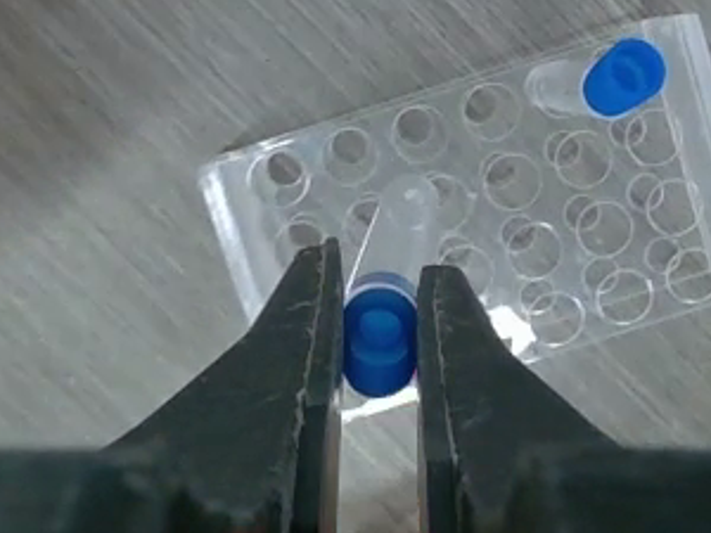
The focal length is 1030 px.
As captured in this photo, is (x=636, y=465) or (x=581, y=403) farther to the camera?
(x=581, y=403)

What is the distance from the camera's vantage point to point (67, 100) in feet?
0.95

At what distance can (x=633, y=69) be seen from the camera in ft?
0.65

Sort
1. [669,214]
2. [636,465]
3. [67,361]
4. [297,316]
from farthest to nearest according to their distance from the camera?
[67,361]
[669,214]
[297,316]
[636,465]

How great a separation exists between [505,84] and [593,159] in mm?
33

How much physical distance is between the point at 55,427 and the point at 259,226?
3.74 inches

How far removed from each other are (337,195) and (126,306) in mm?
75

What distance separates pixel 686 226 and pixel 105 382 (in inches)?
6.71

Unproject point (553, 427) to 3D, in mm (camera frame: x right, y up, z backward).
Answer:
(17, -14, -88)

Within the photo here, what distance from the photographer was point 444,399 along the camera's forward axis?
0.09 metres

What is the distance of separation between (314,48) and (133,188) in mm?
65

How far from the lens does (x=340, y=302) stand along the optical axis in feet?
0.42

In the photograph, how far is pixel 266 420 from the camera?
3.49 inches

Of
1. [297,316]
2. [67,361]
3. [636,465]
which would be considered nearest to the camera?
[636,465]

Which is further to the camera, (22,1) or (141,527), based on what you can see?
(22,1)

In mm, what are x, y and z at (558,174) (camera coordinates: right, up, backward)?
(55, 25, -276)

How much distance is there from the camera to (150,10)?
0.28m

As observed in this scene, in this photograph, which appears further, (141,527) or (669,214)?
(669,214)

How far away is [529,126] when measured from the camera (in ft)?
0.92

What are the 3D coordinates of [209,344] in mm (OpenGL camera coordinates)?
(-42, -22, -304)

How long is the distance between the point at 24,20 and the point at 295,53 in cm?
7.6

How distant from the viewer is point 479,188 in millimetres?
277

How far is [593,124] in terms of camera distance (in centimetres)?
27.9
